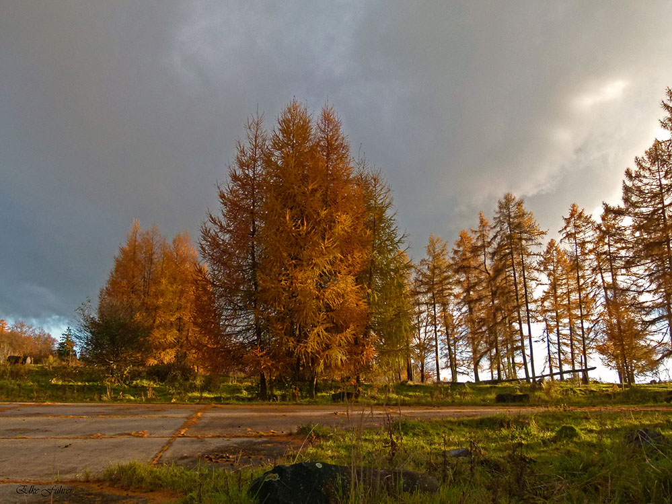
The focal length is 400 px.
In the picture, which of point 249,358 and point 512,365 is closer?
point 249,358

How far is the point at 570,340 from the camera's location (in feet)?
97.9

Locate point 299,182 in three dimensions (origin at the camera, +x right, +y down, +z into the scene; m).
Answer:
(-1.40, -2.64, 15.02)

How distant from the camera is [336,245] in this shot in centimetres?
1479

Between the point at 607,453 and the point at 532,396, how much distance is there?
12.7 metres

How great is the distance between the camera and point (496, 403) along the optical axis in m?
14.2

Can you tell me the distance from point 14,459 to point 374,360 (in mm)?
13582

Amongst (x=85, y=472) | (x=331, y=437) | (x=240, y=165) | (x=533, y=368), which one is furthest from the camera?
(x=533, y=368)

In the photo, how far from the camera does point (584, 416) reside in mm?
9930

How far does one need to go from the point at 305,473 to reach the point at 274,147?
14.5 metres

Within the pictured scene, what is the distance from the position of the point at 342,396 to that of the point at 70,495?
10165 mm

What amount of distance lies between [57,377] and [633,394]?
26.3 metres

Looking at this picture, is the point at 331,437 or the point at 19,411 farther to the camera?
the point at 19,411

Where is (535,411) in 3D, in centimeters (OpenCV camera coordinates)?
(552, 441, 1100)

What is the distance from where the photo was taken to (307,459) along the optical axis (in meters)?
4.89

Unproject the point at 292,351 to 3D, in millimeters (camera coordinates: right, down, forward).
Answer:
(-1583, 3603, 14398)

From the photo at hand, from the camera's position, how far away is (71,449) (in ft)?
18.4

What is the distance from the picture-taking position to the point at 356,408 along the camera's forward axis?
398 inches

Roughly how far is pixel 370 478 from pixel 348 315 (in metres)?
11.7

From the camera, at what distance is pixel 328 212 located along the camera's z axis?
15.0 m

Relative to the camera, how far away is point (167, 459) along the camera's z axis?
5.14m

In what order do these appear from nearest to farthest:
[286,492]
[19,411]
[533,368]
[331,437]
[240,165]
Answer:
[286,492] → [331,437] → [19,411] → [240,165] → [533,368]

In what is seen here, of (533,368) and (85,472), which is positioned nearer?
(85,472)
